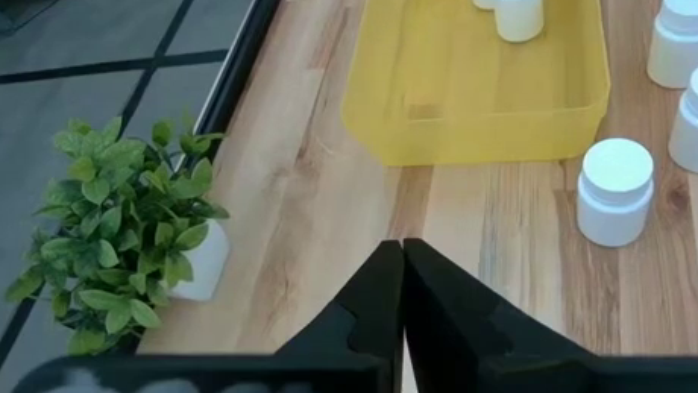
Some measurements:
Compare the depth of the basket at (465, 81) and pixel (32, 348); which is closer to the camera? the basket at (465, 81)
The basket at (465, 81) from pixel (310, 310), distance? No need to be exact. 234 mm
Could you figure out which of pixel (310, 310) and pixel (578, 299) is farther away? pixel (310, 310)
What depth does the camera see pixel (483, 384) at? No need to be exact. 56 mm
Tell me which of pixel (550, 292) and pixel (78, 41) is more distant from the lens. pixel (78, 41)
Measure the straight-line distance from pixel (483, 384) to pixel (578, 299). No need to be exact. 287 mm
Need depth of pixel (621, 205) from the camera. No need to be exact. 271 mm
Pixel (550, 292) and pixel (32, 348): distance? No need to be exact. 1635 mm
